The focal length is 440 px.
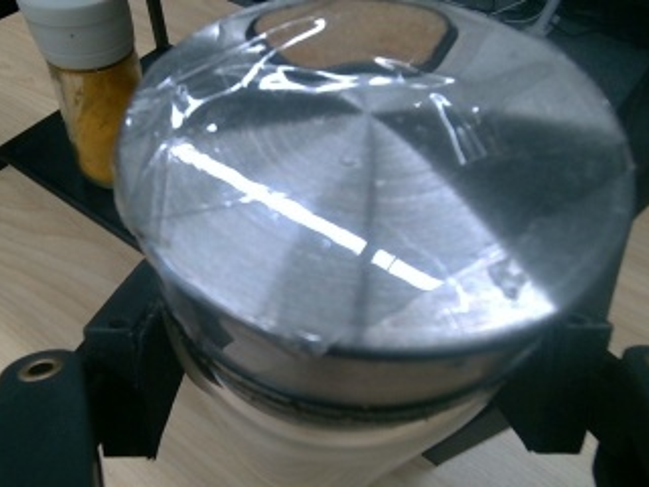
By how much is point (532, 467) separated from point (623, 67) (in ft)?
6.889

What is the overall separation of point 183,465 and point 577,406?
0.709 ft

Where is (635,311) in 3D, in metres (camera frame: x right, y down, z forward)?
(0.216, 0.047, 0.327)

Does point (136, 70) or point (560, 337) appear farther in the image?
point (136, 70)

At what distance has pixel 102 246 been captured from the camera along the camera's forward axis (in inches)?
12.18

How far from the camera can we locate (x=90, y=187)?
0.324 meters

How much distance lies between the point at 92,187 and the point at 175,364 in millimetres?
292

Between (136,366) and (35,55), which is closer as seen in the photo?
(136,366)

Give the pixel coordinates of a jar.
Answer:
(362, 266)

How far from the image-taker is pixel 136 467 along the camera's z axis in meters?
0.229

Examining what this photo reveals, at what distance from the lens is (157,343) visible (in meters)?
0.075

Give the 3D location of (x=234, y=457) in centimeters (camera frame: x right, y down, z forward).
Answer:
(-5.0, 11.8, 23.8)

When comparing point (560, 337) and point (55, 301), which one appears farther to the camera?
point (55, 301)

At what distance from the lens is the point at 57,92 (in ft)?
0.876

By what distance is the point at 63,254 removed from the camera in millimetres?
301

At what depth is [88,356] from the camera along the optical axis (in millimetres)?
68

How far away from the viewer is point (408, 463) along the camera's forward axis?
24.7 cm
